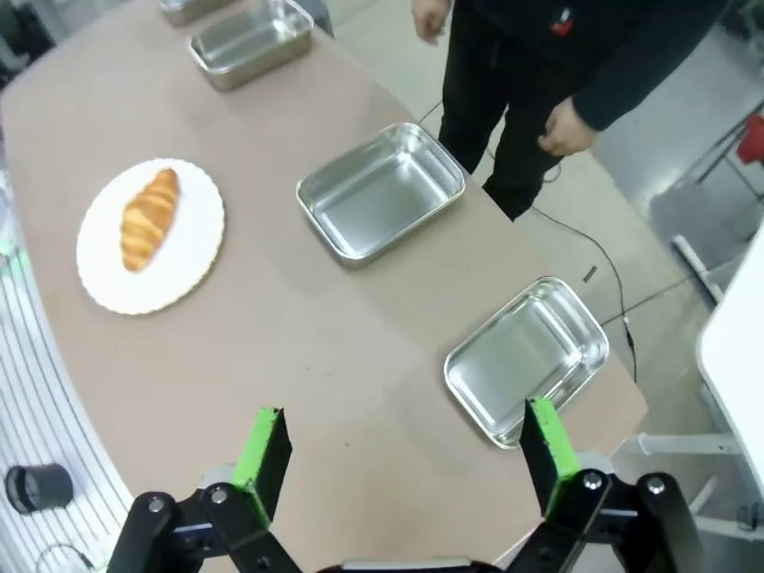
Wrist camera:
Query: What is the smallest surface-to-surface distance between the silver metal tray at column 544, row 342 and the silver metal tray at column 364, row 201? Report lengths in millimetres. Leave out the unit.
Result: 132
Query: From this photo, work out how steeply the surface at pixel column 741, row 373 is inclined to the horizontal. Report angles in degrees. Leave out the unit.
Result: 1
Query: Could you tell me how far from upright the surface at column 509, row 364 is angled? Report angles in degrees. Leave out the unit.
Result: 88
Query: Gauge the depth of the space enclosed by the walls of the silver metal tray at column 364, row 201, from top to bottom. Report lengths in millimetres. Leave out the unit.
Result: 47
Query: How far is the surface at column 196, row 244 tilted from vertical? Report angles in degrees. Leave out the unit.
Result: 83
